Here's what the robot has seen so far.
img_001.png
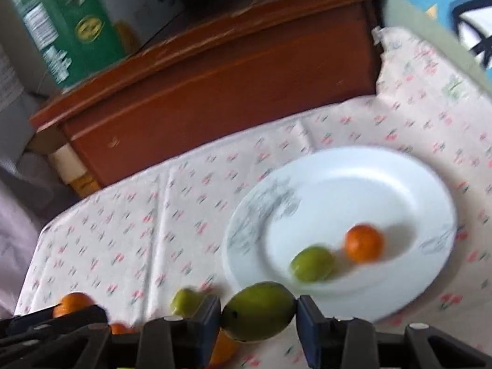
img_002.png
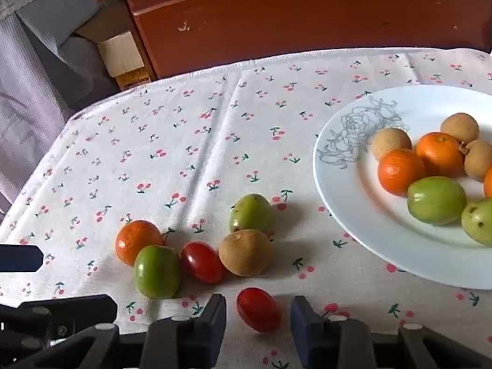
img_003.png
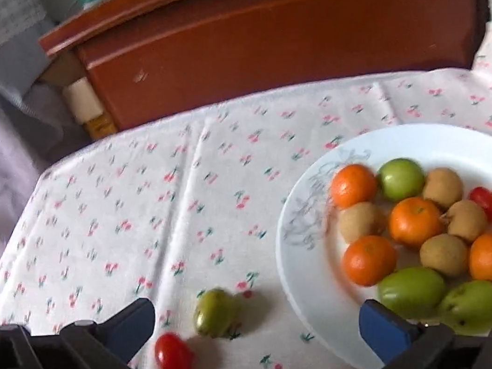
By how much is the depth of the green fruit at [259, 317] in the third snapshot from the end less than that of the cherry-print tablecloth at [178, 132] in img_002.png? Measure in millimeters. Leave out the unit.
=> 190
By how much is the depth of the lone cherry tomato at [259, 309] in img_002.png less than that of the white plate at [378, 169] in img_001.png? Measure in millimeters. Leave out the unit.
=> 157
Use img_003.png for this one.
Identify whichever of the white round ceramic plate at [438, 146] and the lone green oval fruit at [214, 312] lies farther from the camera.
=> white round ceramic plate
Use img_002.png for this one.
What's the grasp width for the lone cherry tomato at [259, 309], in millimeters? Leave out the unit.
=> 26
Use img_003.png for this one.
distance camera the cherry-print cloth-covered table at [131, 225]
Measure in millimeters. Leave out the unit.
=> 291
